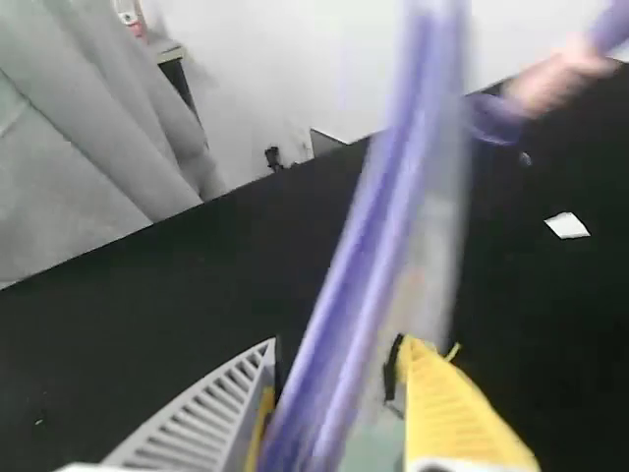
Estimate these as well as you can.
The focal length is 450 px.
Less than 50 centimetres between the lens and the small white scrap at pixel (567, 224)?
Yes
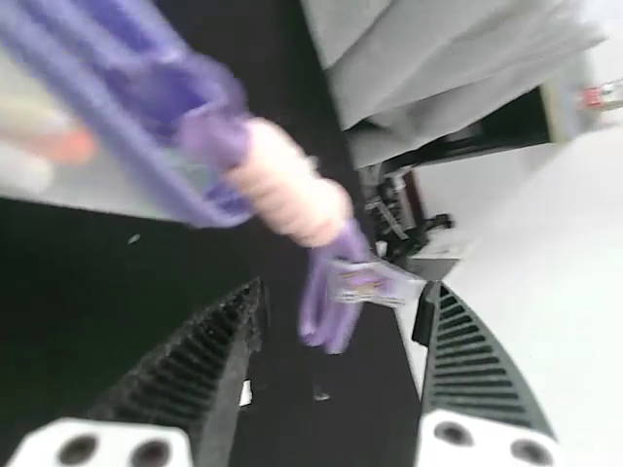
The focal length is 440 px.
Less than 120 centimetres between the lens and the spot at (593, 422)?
Yes
